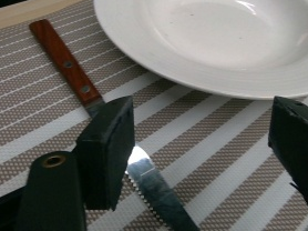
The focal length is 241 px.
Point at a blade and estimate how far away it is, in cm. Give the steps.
Pixel: (160, 194)
Endpoints: (146, 203), (168, 187)
Size in the image = √((168 - 146)² + (203 - 187)²) = 27 px
Actual size ≈ 1.4 cm
Distance from the camera = focal length × actual size / size in the image = 241 × 1.4 / 27 = 12.5 cm
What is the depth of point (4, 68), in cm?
17.2
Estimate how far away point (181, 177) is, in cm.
13.5
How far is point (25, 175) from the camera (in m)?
0.13
